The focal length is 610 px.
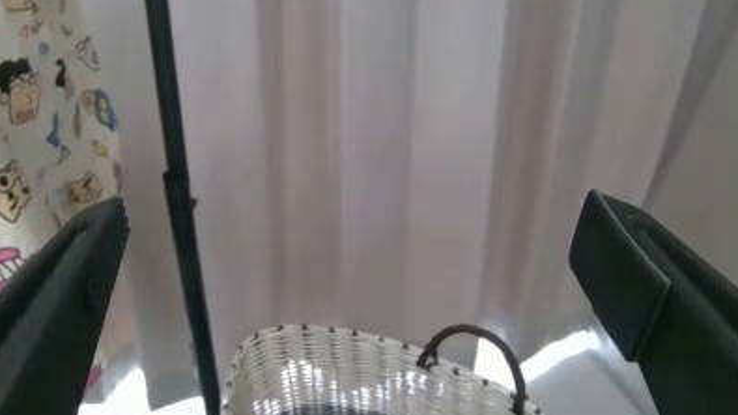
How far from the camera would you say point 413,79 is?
3.804 feet

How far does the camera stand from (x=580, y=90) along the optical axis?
1227 millimetres

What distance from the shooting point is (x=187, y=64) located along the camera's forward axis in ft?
3.461

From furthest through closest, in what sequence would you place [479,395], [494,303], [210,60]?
[494,303] → [210,60] → [479,395]

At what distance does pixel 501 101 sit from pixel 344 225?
40.8 centimetres

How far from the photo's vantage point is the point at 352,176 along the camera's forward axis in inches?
49.36

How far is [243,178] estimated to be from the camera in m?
1.207

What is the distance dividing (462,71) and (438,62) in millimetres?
52

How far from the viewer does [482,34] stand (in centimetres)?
113.1

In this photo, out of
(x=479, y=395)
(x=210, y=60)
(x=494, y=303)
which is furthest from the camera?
(x=494, y=303)

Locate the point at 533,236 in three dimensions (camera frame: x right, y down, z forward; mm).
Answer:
(369, 67, 1409)

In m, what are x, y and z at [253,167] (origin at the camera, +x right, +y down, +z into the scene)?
(-0.236, -0.081, 1.205)

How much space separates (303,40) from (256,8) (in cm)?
9.8

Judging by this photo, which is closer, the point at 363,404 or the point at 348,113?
the point at 363,404

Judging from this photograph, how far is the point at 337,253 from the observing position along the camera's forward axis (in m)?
1.351

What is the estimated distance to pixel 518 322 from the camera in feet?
5.106

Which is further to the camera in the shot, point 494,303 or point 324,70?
point 494,303

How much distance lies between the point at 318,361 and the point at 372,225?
1.629 feet

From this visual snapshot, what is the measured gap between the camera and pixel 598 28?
116.5 cm

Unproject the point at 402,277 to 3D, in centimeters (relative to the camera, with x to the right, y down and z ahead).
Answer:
(7.5, 16.4, 142.0)

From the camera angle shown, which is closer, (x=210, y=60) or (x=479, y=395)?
(x=479, y=395)

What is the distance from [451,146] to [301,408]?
2.013 feet

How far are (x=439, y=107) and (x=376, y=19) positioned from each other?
0.723ft
